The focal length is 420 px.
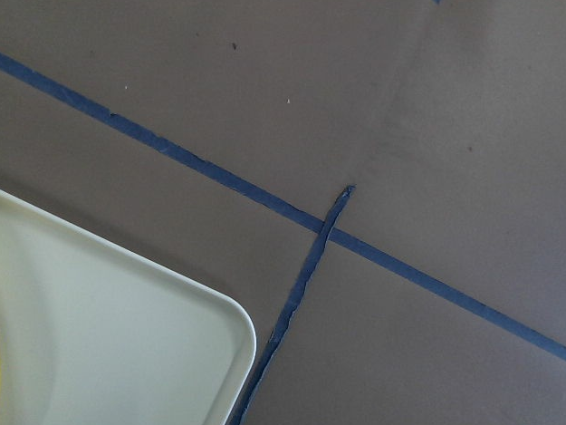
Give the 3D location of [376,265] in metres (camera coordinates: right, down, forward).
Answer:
(0.068, 0.039, 0.308)

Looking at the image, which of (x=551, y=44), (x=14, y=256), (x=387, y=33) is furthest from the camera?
(x=551, y=44)

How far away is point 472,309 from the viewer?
1.052ft

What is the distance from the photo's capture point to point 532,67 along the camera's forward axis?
1.144 feet

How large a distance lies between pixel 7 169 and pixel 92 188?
5.2 cm

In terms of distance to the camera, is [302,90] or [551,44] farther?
[551,44]

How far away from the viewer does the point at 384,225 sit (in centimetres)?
31.2

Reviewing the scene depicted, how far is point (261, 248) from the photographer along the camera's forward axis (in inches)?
11.54

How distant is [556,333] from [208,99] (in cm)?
32.4

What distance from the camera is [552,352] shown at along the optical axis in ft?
1.087

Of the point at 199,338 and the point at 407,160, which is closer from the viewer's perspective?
the point at 199,338

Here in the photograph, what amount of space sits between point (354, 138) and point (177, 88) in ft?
0.432

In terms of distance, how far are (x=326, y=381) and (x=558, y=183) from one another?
247mm

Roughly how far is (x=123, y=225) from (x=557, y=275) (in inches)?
13.17

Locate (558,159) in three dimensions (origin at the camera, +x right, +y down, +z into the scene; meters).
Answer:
(0.228, -0.043, 0.346)

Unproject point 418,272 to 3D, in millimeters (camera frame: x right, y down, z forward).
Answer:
(102, 45, 315)

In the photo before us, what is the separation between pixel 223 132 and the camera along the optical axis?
0.967ft

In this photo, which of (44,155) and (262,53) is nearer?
(44,155)

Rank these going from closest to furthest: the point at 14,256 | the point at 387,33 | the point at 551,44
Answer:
the point at 14,256 → the point at 387,33 → the point at 551,44

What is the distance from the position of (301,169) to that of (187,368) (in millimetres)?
155

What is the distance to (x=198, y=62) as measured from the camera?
296 mm

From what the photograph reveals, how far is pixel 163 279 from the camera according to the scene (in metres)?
0.275

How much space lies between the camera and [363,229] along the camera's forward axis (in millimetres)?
309
